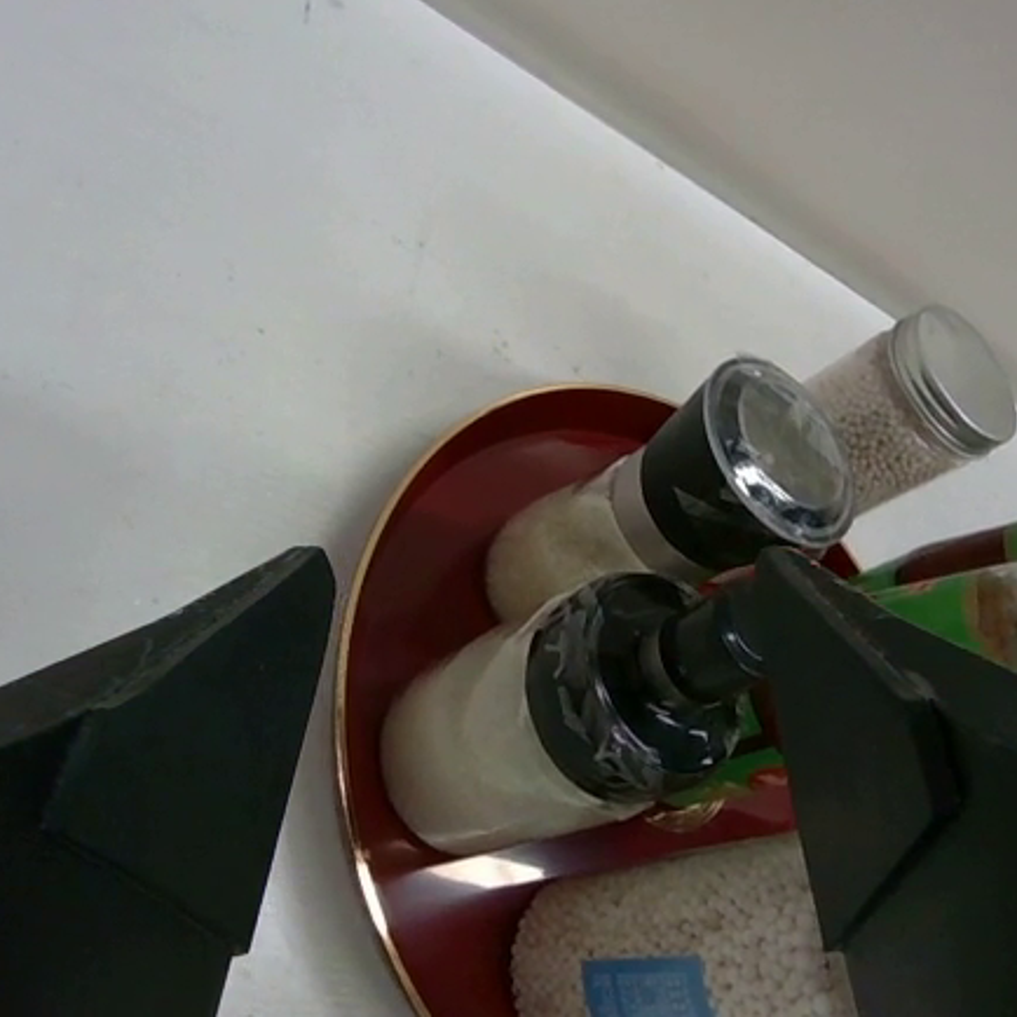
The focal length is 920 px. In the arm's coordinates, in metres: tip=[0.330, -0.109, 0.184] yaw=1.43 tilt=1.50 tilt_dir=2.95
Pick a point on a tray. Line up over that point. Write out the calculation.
Tray: at (441, 912)
Where the gripper would land: (203, 795)
Error right in the picture ~ 0.079 m
Error up in the picture ~ -0.024 m
Picture right, in the arm's axes = (cos(yaw), sin(yaw)) = (cos(1.43), sin(1.43)) = (0.140, 0.990)
Picture up, in the arm's axes = (-sin(yaw), cos(yaw)) = (-0.990, 0.140)
Move = error right * picture right + error up * picture up = 0.079 * (0.140, 0.990) + (-0.024) * (-0.990, 0.140) = (0.035, 0.075) m
Target = tip + move = (0.330, -0.109) + (0.035, 0.075) = (0.365, -0.034) m
Length of the move = sqrt(0.035**2 + 0.075**2) = 0.083 m
Lined up before the move (within 0.02 m)? 0.083 >= 0.02, so no
